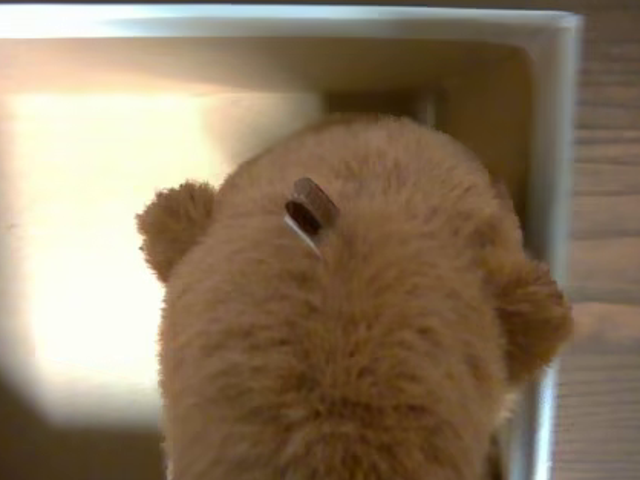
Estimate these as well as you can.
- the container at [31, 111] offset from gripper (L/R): Left by 0.110 m
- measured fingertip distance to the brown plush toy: 0.031 m
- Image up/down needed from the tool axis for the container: Up
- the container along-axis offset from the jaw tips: 0.115 m
